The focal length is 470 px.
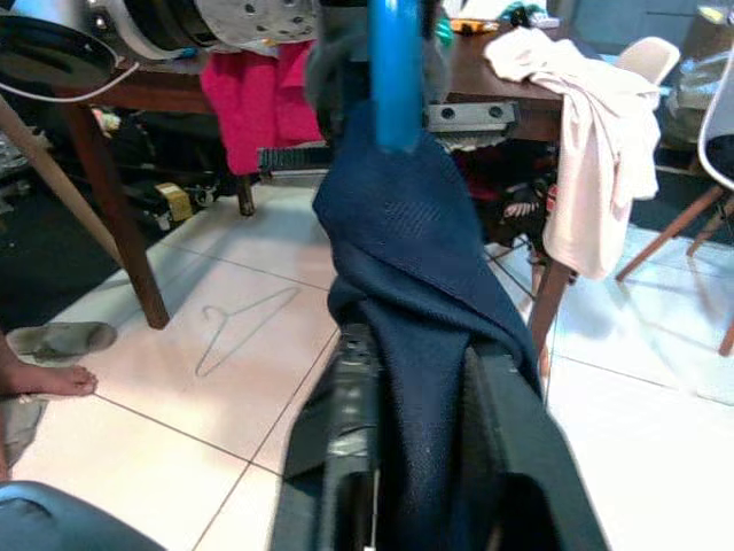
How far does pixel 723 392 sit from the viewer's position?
1004 mm

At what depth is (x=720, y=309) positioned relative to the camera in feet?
3.920

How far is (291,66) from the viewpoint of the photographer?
2.314 feet

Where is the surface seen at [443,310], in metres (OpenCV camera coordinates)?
(0.014, 0.007, 0.085)

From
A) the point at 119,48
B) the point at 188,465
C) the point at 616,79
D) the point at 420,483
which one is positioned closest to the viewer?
the point at 420,483

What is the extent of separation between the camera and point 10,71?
0.882 ft

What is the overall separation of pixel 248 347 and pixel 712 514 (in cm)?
101.3

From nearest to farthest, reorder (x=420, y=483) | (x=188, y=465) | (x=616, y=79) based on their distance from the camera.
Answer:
(x=420, y=483), (x=616, y=79), (x=188, y=465)

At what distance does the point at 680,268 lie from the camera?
4.335ft

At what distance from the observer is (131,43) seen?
0.263 metres

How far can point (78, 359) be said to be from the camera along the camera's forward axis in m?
1.191

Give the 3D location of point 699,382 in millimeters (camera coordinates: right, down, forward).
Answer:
(744, 251, 1024)

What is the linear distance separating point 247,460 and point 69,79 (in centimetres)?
83.1

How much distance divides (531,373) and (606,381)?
1.097 meters

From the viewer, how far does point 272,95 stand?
0.737m

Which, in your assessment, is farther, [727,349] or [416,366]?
[727,349]

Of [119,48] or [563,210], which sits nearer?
[119,48]

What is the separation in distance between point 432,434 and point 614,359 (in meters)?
1.171

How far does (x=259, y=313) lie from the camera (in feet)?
4.151

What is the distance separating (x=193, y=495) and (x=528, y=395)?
981mm

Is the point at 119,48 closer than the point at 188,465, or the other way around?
the point at 119,48

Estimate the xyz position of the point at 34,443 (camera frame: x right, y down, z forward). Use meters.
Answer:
(-0.724, 0.378, 1.005)

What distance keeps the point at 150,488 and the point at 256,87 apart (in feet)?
2.565
